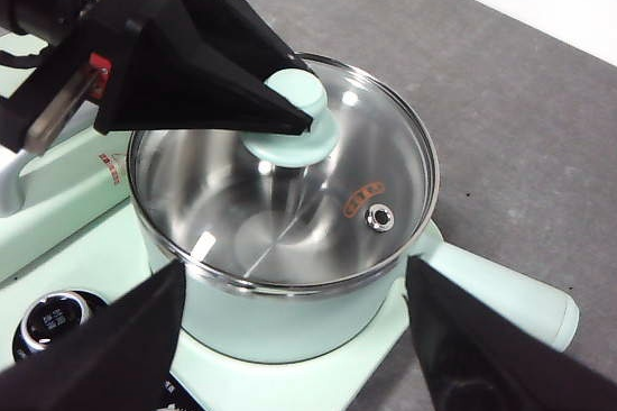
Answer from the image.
Input: Along the approach direction, how far is the lid knob past the fingertips?
a: 11.2 centimeters b: 7.1 centimeters c: 17.7 centimeters
Output: a
Input: How far across, left or right, is the lid knob from the jaws?
Output: 0.6 centimeters left
